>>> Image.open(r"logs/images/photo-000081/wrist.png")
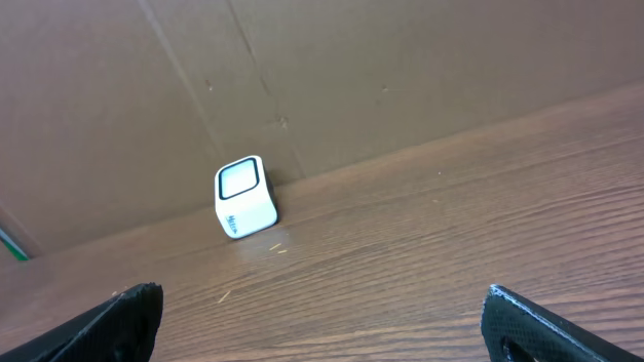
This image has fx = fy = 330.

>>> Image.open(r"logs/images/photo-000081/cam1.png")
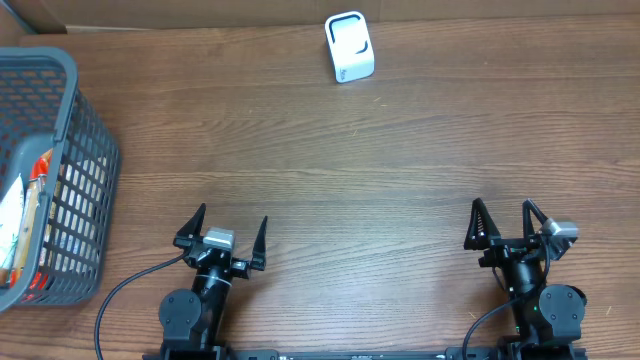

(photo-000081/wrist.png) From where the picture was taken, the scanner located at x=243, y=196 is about 0.531 metres away.
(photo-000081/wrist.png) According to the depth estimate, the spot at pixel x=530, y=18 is 0.509 metres from the camera.
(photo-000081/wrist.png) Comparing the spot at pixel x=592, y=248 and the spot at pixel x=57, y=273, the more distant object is the spot at pixel x=57, y=273.
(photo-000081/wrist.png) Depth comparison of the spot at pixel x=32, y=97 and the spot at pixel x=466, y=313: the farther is the spot at pixel x=32, y=97.
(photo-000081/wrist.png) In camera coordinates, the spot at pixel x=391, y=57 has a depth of 0.556 metres.
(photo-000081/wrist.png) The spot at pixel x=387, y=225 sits 0.432 metres from the camera.
